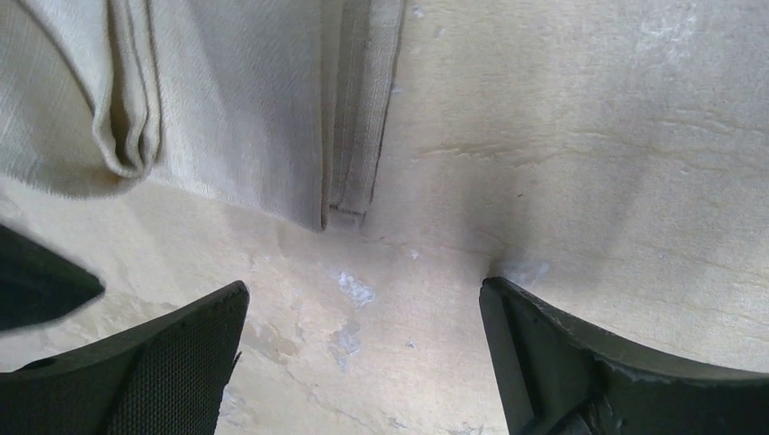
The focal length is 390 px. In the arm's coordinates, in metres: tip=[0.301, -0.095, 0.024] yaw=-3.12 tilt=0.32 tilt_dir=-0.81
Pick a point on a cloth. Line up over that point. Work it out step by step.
Cloth: pixel (177, 92)
Where the gripper would land: (378, 264)
Gap right in the picture ≈ -0.063 m
Gap up in the picture ≈ 0.068 m
Picture right, in the arm's axes = (cos(yaw), sin(yaw)) = (cos(-3.12), sin(-3.12)) = (-1.000, -0.022)
Picture up, in the arm's axes = (-sin(yaw), cos(yaw)) = (0.022, -1.000)
Move = gap right × picture right + gap up × picture up = -0.063 × (-1.000, -0.022) + 0.068 × (0.022, -1.000) = (0.064, -0.067) m
Target = tip + move = (0.301, -0.095) + (0.064, -0.067) = (0.365, -0.162) m
Length of the move = √(0.064² + (-0.067)²) = 0.093 m
Lined up to begin with (within 0.02 m)? 0.093 ≥ 0.02, so no
